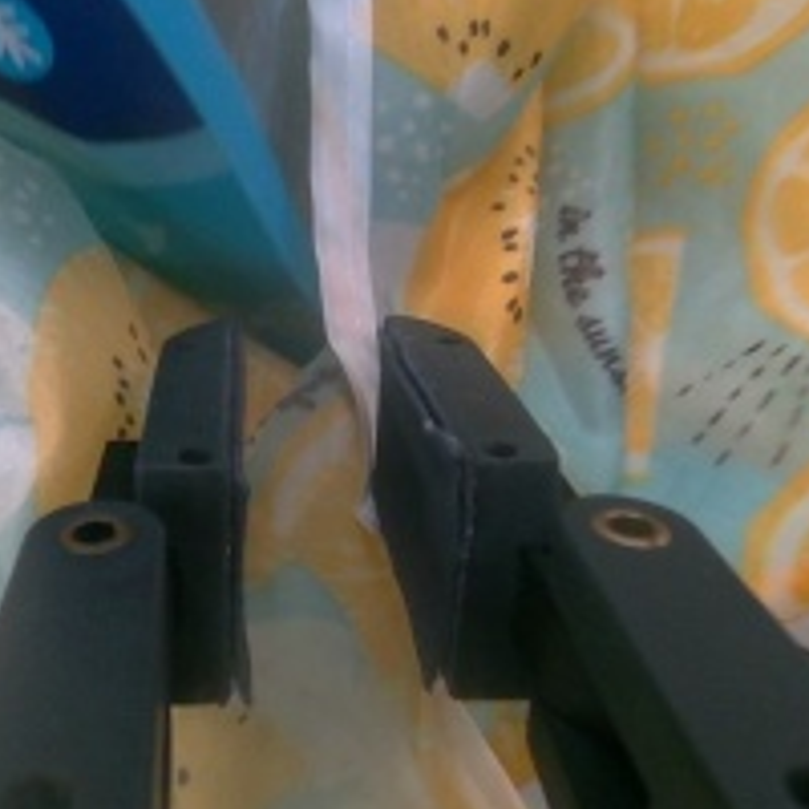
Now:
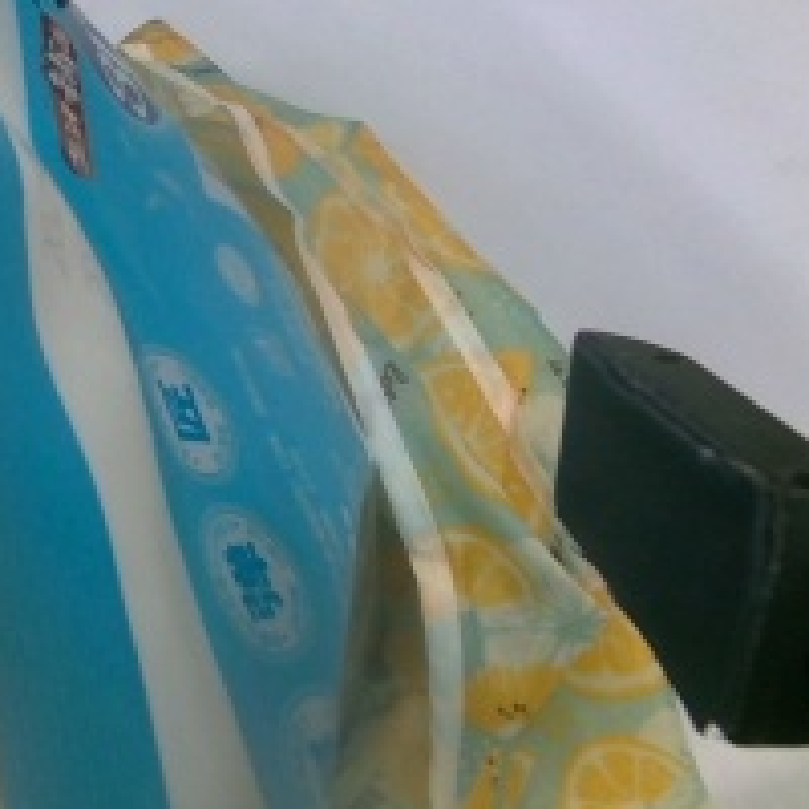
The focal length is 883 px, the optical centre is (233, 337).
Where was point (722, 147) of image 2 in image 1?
out of view
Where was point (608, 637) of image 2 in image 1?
out of view
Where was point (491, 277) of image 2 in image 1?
out of view
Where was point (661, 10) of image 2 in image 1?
out of view
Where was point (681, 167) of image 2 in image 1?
out of view
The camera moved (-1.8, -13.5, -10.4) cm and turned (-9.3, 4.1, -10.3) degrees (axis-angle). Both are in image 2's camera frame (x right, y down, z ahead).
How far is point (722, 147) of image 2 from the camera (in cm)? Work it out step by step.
In image 1: out of view, so can't triangulate
Depth by eye ≈ 32.6 cm
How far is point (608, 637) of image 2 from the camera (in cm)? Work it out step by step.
In image 1: out of view, so can't triangulate
Depth by eye ≈ 21.9 cm
